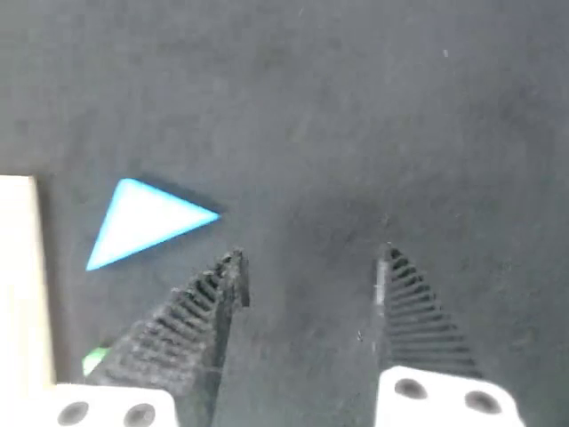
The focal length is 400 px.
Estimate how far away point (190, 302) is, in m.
0.102
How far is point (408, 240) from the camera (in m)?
0.147
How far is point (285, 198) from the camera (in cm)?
14.5
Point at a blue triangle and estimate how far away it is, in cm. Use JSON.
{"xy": [147, 221], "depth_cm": 13.6}
